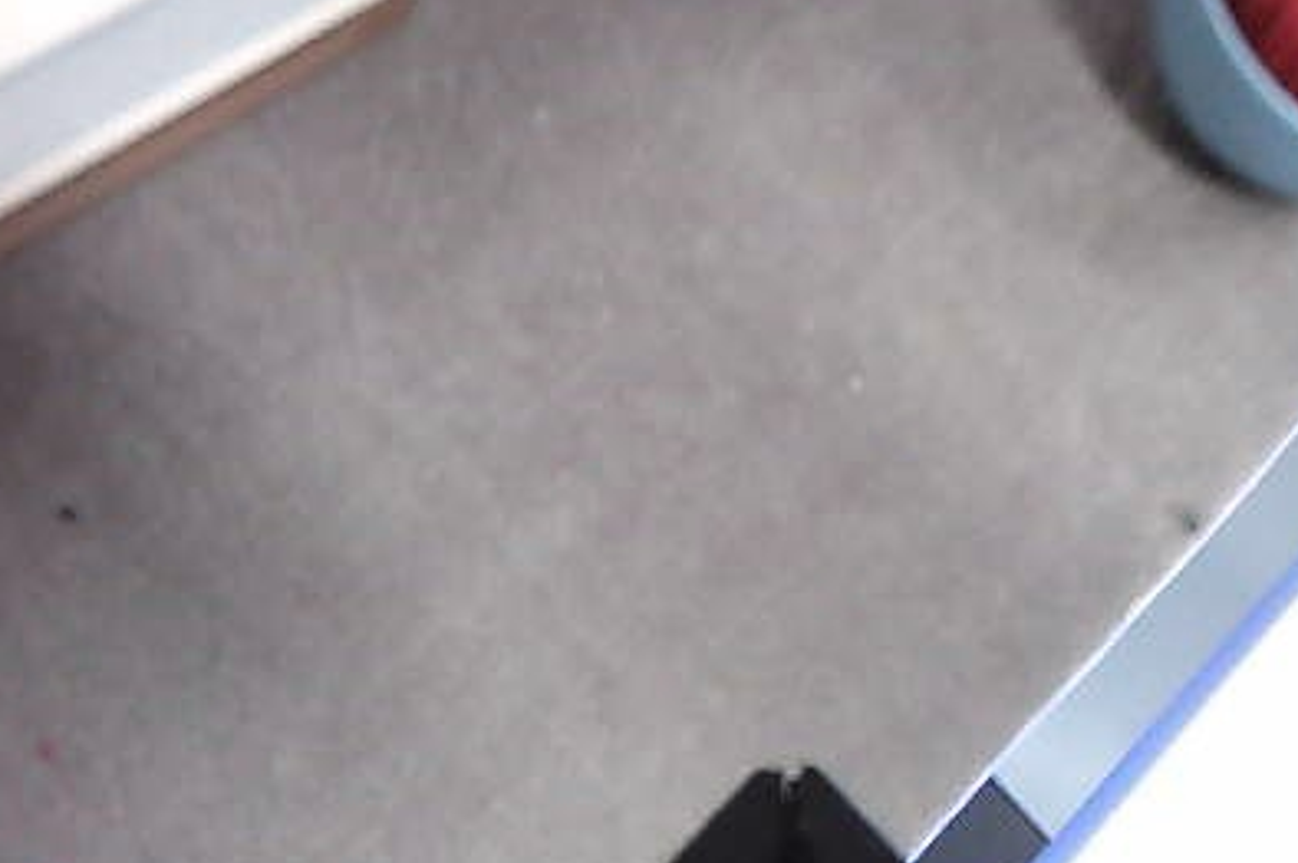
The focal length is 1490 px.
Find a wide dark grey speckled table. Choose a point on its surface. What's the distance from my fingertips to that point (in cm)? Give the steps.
Where the fingertips would meet: pixel (785, 818), depth: about 13.3 cm
Wide dark grey speckled table: pixel (466, 545), depth: about 33.9 cm
Ahead = object depth - fingertip depth = 33.9 - 13.3 = 20.6 cm
Right of the fingertips: about -7.3 cm
Down from the fingertips: about -2.0 cm
Distance = sqrt(ahead^2 + right^2 + down^2) = sqrt(20.6^2 + (-7.3)^2 + (-2.0)^2) = 21.9 cm
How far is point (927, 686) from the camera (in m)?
0.36
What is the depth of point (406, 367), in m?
0.34
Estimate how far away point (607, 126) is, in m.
0.38
